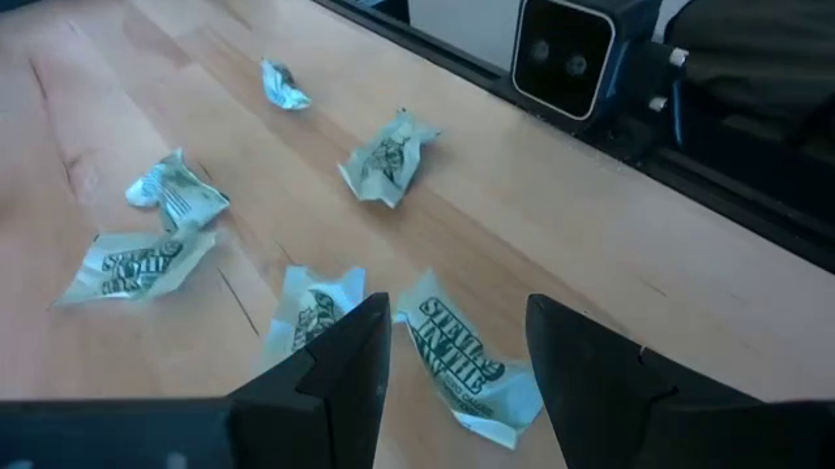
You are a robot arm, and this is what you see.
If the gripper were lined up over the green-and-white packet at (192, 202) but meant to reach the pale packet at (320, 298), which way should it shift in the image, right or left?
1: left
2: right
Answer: 2: right
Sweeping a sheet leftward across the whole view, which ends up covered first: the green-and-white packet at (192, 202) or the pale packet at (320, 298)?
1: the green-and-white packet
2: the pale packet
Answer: 2: the pale packet
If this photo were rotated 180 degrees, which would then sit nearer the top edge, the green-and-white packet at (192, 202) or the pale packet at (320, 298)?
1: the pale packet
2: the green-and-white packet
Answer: 1: the pale packet
